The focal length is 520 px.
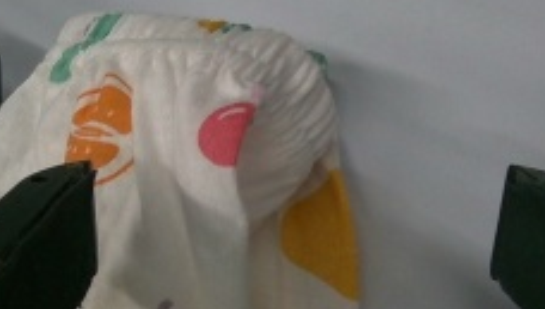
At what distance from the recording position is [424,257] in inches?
4.97

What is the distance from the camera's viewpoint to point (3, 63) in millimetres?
207

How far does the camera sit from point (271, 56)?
112 millimetres

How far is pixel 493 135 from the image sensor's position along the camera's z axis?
0.13 meters

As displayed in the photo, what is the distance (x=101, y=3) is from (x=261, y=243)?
0.13m

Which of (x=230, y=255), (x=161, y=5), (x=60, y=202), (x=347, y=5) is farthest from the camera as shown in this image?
(x=161, y=5)

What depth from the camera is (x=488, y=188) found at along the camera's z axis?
12.8 centimetres

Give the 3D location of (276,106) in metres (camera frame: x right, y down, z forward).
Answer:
(0.001, -0.010, 0.109)

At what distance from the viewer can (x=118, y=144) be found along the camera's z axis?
0.11 metres

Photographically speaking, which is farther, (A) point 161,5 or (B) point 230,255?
(A) point 161,5

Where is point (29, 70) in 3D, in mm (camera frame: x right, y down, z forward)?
(-96, -33, 199)

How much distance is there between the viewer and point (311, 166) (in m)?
0.12

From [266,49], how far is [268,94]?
0.01m

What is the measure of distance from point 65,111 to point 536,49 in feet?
0.40

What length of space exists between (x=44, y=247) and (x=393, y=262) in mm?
86

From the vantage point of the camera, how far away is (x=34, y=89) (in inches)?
5.69

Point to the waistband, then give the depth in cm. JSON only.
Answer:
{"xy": [264, 92], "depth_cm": 10.3}

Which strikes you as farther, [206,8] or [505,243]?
[206,8]
